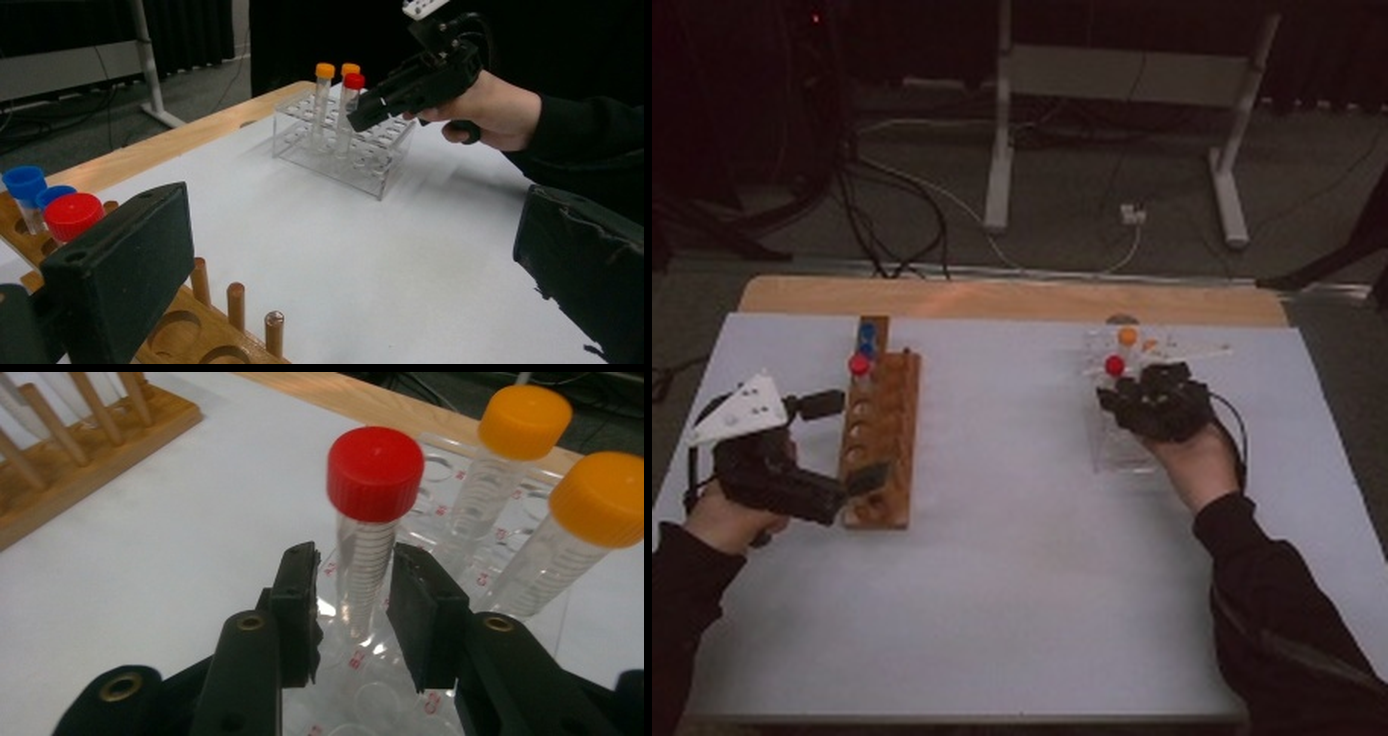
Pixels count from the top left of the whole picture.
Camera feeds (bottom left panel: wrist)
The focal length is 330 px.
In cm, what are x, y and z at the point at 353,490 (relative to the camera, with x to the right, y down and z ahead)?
(0.6, -1.3, 6.7)

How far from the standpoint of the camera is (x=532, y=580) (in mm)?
96

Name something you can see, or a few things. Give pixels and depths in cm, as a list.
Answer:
- red-capped tube (369, 527): 7.4 cm

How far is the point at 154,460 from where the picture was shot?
26.8 centimetres

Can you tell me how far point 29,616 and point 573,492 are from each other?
0.258 m

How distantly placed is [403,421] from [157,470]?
230 millimetres

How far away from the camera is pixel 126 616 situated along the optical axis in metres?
0.187

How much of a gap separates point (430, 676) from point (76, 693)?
176 millimetres

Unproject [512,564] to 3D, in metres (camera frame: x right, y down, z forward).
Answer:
(0.061, 0.004, 0.105)

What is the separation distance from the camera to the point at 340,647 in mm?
170

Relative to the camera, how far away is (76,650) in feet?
0.579

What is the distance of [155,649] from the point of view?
0.577 ft

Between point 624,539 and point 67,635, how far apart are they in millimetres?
239

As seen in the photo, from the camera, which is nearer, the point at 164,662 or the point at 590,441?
the point at 164,662

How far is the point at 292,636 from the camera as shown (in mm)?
76

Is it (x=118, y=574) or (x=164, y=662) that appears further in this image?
(x=118, y=574)

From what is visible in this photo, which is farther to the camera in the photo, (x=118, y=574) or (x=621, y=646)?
(x=118, y=574)

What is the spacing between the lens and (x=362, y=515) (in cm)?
7.1
